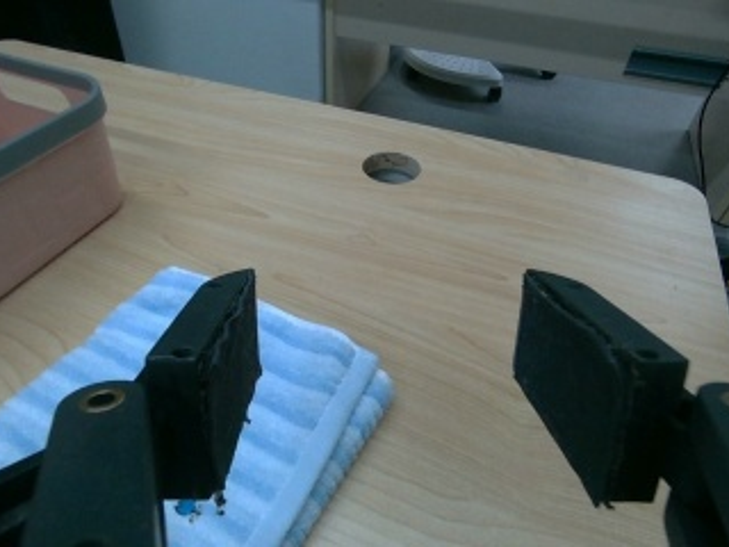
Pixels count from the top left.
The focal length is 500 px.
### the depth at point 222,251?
I'd estimate 336 mm.

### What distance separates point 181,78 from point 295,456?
The distance is about 468 mm.

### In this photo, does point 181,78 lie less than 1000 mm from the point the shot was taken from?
Yes.

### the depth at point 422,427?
That's 249 mm.

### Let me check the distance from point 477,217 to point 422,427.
Around 183 mm.

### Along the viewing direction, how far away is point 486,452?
Its depth is about 241 mm.

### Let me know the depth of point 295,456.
Around 219 mm.

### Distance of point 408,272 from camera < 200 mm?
No.

